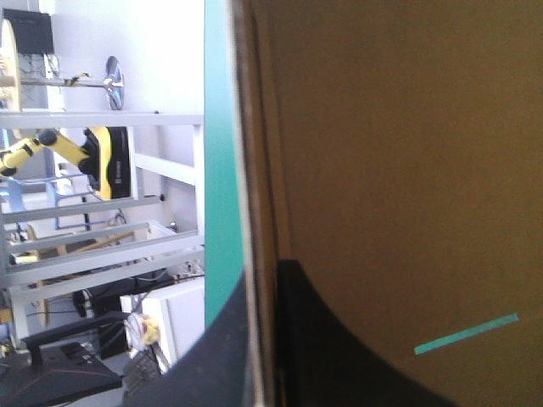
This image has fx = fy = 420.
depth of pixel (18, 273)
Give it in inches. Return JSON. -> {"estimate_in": 60.5}
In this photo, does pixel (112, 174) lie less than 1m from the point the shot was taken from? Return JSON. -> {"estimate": false}
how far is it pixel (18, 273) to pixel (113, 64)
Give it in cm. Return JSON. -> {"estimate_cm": 218.5}
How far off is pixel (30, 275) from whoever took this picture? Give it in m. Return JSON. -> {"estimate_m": 1.570}
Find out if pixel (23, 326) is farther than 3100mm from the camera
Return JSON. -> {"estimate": false}
